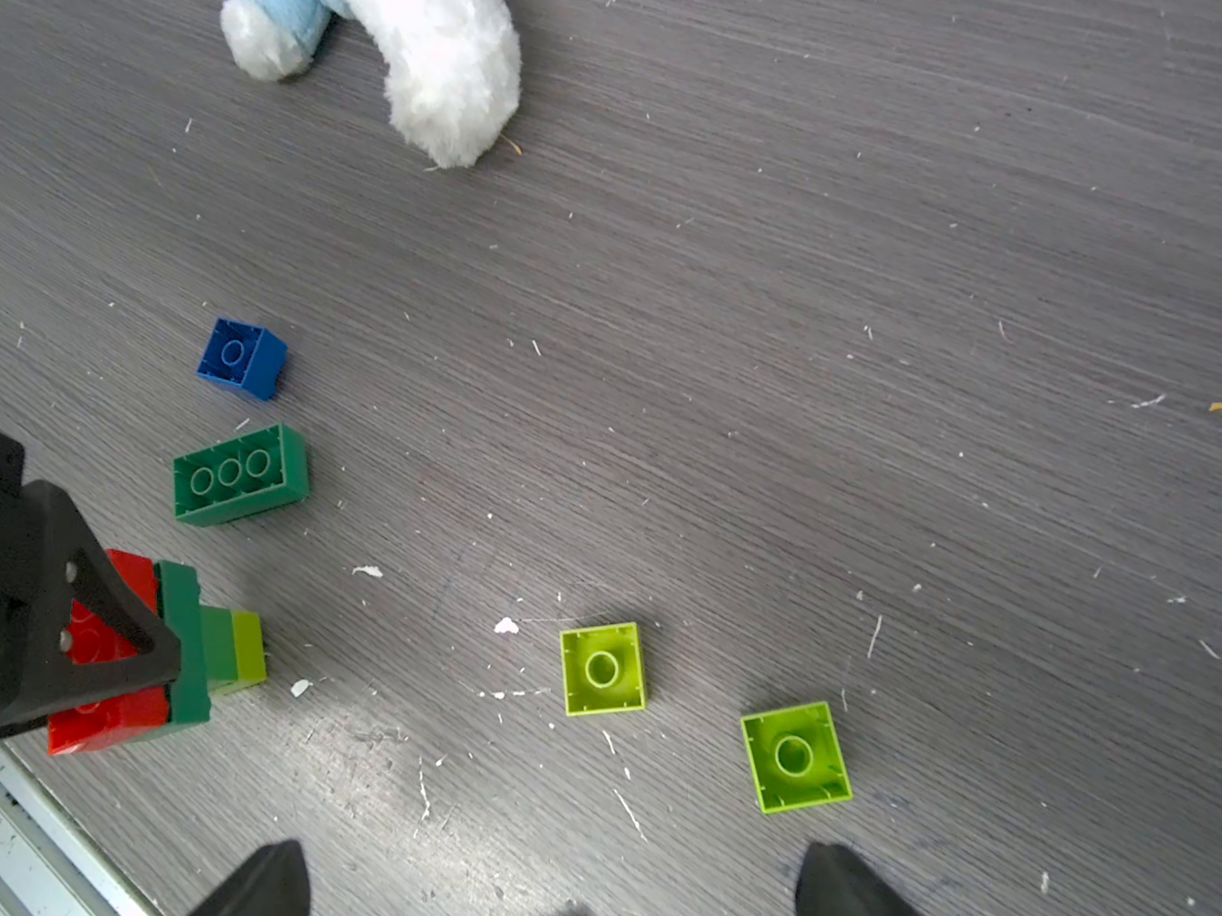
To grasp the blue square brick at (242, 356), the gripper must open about 4 centimetres.
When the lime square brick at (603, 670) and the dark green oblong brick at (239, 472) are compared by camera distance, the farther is the dark green oblong brick.
